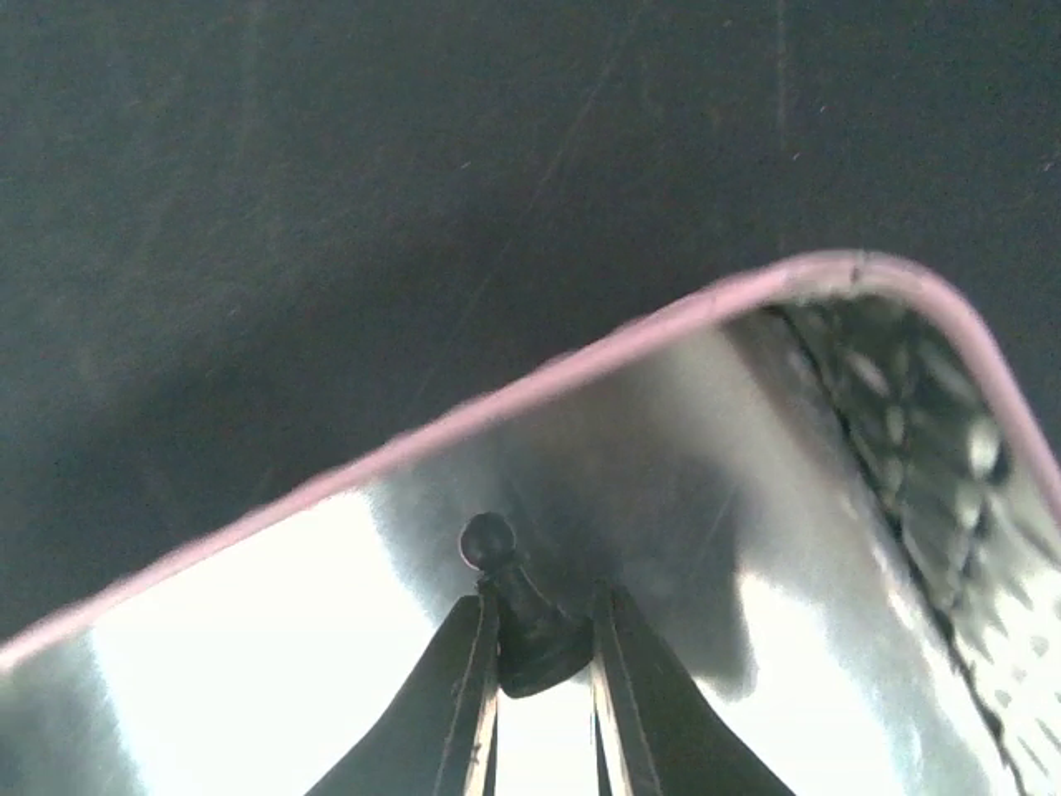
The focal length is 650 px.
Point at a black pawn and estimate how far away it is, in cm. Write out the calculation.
Location: (542, 647)
Edge pixels: (506, 522), (553, 683)
Size in pixels = √((553 - 506)² + (683 - 522)²) = 168 px
Actual size ≈ 2.4 cm
Depth = focal length · actual size / size in pixels = 650 · 2.4 / 168 = 9.3 cm
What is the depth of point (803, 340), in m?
0.10
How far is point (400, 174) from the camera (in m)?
0.10
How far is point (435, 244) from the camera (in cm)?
10.4
